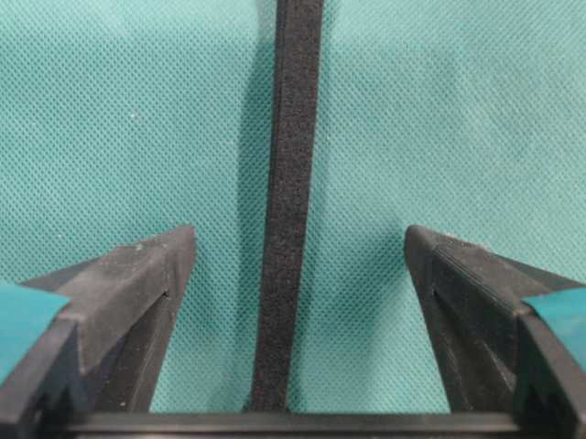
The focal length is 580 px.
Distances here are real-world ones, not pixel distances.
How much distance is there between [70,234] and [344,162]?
7.7cm

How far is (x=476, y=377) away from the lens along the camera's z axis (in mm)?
119

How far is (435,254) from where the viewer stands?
133 millimetres

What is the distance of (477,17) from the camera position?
15.7 cm

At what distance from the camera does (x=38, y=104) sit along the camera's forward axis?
15.3 cm

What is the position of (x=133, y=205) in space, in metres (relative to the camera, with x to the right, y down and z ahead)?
(-0.040, -0.003, 0.155)

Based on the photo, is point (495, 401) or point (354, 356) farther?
point (354, 356)

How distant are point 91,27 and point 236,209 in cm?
6.1

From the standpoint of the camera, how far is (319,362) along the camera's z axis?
0.158 meters

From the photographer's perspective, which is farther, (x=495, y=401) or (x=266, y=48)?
(x=266, y=48)

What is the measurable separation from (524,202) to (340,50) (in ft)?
0.213

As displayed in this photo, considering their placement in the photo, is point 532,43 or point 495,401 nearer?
point 495,401

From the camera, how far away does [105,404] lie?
0.377ft

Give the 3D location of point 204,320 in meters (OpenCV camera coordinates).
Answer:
(-0.021, 0.028, 0.157)

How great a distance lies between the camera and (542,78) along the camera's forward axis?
0.518ft

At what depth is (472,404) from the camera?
0.393 feet

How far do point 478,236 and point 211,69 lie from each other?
87mm
